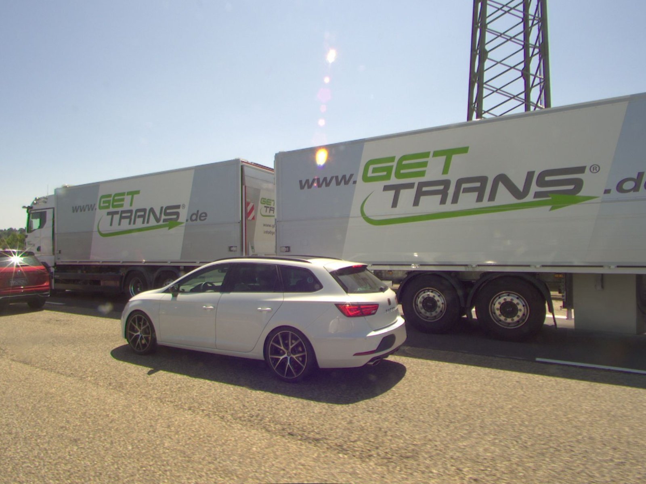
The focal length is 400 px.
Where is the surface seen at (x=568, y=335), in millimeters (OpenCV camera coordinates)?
(4368, 1610, 7254)

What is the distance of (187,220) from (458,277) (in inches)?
268

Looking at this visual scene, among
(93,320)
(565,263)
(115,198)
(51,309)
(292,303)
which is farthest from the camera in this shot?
(115,198)

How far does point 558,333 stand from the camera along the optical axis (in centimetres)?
753

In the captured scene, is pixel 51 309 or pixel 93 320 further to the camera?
pixel 51 309

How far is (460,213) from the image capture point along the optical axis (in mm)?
7036

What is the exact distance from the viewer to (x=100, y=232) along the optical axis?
39.2 feet

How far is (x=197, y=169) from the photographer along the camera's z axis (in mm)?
10049

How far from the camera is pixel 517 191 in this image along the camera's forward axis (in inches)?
261

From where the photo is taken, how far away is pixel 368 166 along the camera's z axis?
788cm

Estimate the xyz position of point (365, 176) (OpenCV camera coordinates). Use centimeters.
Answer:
(84, -124, 790)

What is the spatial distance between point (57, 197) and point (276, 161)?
888 cm

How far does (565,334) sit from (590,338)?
16.0 inches

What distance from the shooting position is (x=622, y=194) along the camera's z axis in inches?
235

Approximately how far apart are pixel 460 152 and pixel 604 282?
3.04 meters

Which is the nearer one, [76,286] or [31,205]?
[76,286]

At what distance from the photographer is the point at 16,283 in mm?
9725

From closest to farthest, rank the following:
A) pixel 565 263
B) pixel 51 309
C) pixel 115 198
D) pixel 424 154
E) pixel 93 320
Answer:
pixel 565 263, pixel 424 154, pixel 93 320, pixel 51 309, pixel 115 198

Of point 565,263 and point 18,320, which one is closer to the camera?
point 565,263

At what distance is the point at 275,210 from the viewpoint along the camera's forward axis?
8597mm

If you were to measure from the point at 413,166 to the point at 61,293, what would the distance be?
44.6 feet

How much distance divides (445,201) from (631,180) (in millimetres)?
2568

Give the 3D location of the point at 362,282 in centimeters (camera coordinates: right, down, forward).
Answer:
(47, 47, 469)
